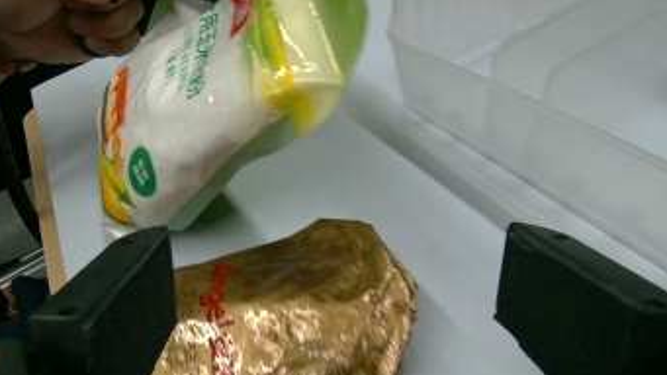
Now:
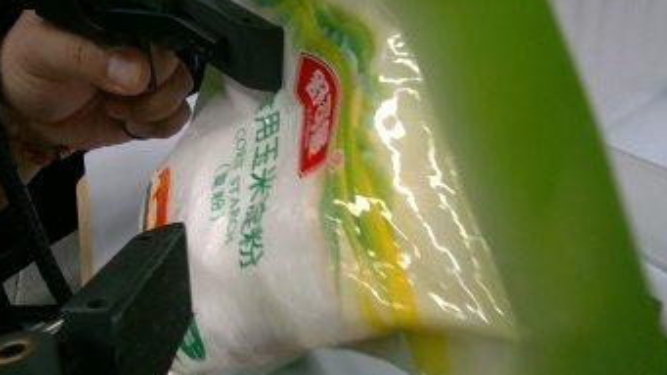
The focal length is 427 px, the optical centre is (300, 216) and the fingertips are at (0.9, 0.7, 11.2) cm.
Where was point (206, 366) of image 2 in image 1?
[157, 195]
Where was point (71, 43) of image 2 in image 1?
out of view
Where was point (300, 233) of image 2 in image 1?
[229, 64]
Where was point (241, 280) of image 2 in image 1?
[187, 108]
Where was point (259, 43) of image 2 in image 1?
out of view
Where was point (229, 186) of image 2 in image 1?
[179, 61]
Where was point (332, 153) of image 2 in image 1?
[250, 15]
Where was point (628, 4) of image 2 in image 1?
out of view
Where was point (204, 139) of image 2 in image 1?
[158, 40]
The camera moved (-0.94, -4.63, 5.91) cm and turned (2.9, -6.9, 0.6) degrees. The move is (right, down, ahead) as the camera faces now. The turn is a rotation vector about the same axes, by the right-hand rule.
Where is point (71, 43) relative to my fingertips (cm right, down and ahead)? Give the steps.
Match in image 1: out of view, so can't triangulate
Estimated depth ~ 17.3 cm
Right of the camera ~ -9.4 cm
Down from the camera ~ -7.1 cm
From the fingertips = (right, down, depth) - fingertips = (-9.4, -7.1, 17.3) - (0.9, 0.7, 11.2) = (-10.3, -7.8, 6.1) cm
Would closing now pinch that exact spot? no
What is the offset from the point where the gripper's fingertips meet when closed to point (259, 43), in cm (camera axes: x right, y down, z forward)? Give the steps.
Match in image 1: out of view, so can't triangulate
Estimated depth ~ 13.5 cm
Right of the camera = (x - centre x) * depth / focal length = (259 - 300) * 13.5 / 427 = -1.3 cm
Down from the camera = (y - centre y) * depth / focal length = (43 - 216) * 13.5 / 427 = -5.5 cm
From the fingertips = (right, down, depth) - fingertips = (-1.3, -5.5, 13.5) - (0.9, 0.7, 11.2) = (-2.2, -6.2, 2.3) cm
Would closing now pinch that exact spot? no
